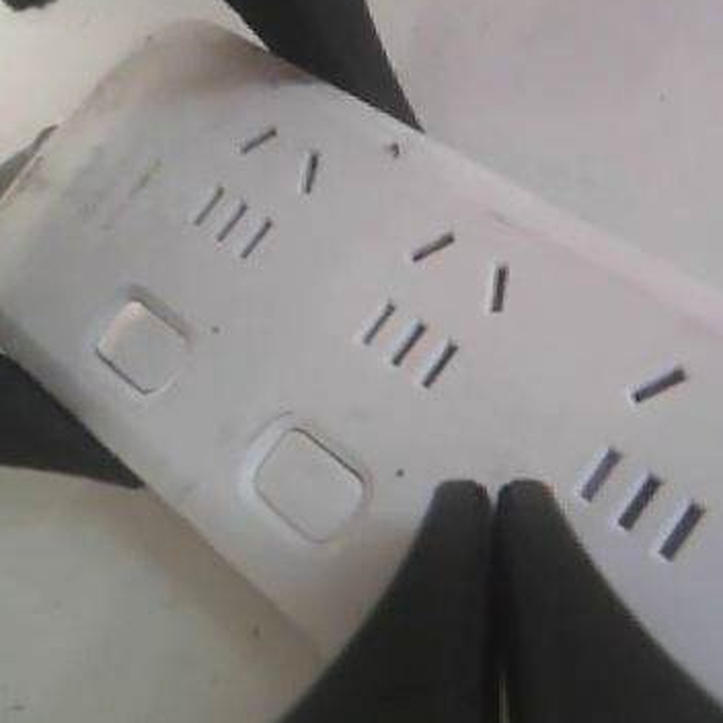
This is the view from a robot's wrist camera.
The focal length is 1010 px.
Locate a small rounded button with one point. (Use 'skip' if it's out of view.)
x=309, y=485
